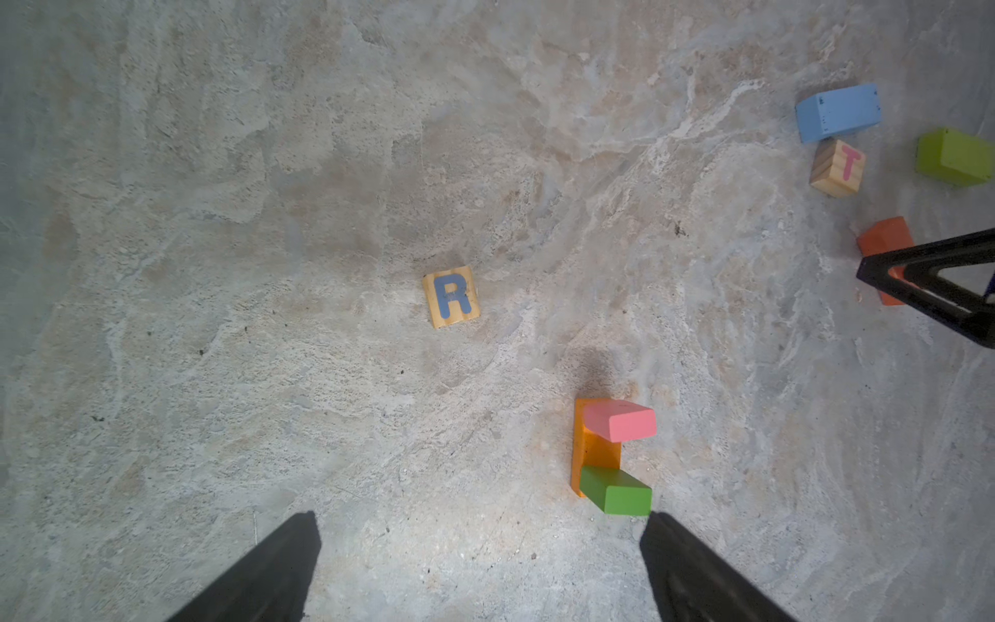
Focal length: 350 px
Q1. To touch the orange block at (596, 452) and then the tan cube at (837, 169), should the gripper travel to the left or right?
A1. right

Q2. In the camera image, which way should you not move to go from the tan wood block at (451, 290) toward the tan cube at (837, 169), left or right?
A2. left

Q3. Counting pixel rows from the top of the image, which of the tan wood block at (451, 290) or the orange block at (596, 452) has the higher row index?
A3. the orange block

